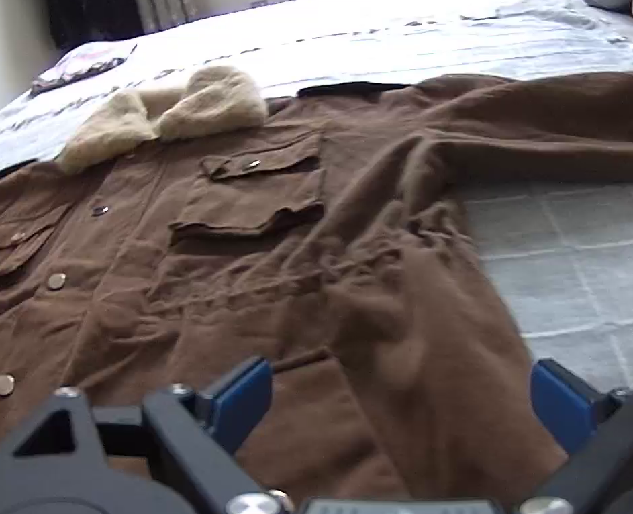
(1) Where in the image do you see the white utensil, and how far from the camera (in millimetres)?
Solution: I don't see a white utensil.
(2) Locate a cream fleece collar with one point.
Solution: (172, 120)
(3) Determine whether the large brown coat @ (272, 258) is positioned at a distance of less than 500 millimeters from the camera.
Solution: Yep.
